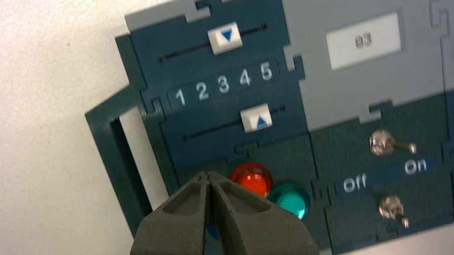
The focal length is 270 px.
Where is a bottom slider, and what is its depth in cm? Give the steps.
Position in the image: (256, 117)
Endpoints: (242, 122), (270, 114)
Size in the image = sqrt((270 - 242)^2 + (122 - 114)^2) = 29 px
True size ≈ 1.9 cm
Distance = focal length * true size / size in the image = 270 * 1.9 / 29 = 17.7 cm
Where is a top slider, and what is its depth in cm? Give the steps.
Position in the image: (225, 37)
Endpoints: (210, 43), (239, 33)
Size in the image = sqrt((239 - 210)^2 + (43 - 33)^2) = 31 px
True size ≈ 1.9 cm
Distance = focal length * true size / size in the image = 270 * 1.9 / 31 = 16.5 cm
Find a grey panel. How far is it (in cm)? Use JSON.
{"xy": [364, 42], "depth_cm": 18.2}
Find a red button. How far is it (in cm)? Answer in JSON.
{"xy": [250, 178], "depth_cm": 19.2}
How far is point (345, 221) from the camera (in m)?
0.211
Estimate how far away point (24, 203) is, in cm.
29.5
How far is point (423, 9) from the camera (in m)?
0.178
